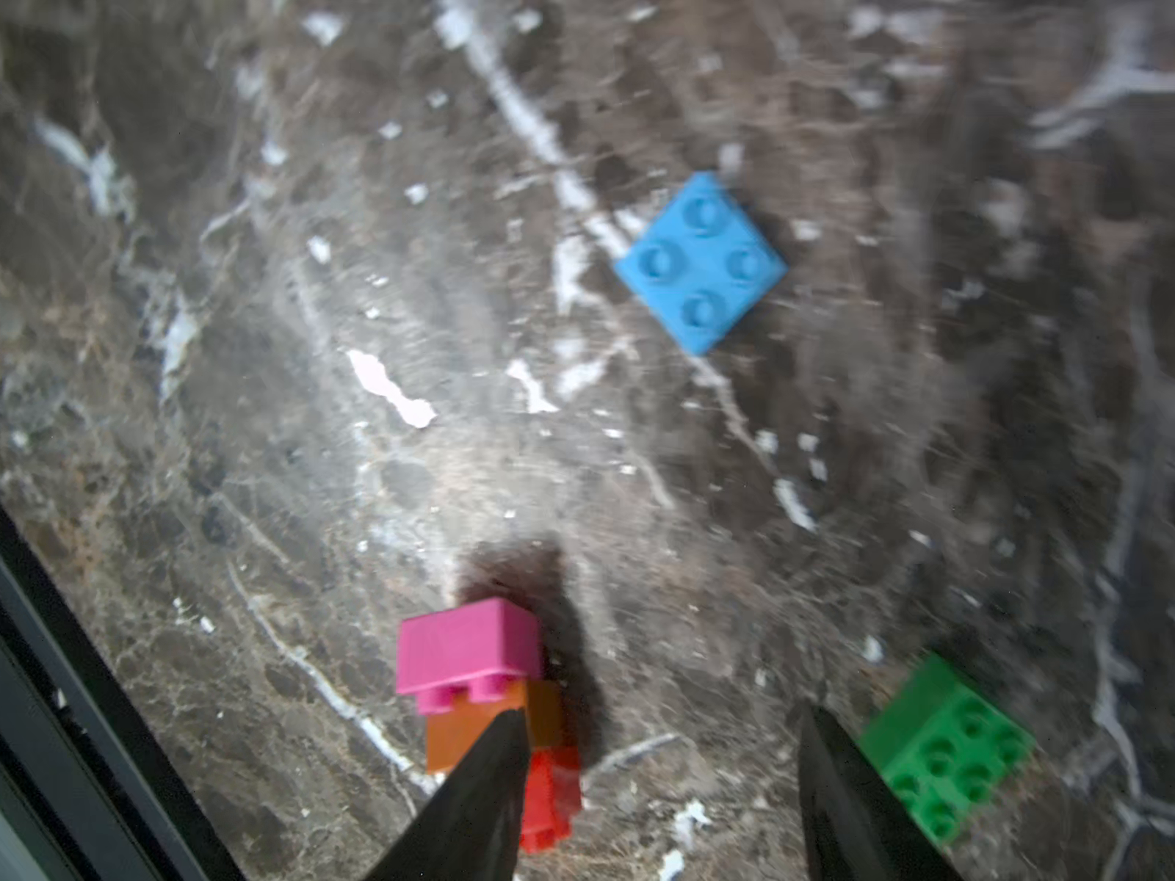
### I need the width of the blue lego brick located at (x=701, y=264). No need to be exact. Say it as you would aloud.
Thirty-four millimetres

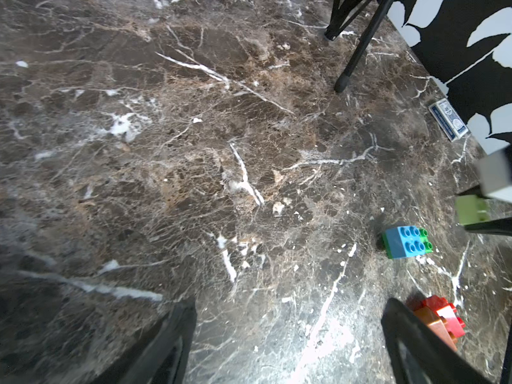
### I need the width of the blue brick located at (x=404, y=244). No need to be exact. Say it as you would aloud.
Forty millimetres

